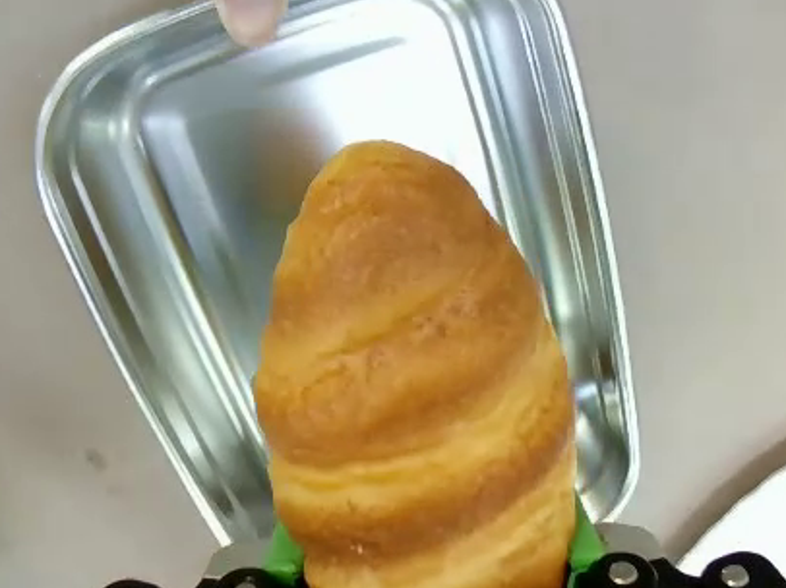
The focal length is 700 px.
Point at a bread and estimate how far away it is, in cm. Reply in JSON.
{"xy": [417, 393], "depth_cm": 9.8}
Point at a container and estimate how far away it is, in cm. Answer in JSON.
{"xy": [537, 82], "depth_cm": 16.6}
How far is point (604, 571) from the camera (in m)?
0.101
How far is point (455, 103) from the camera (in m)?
0.206
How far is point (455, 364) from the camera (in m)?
0.098
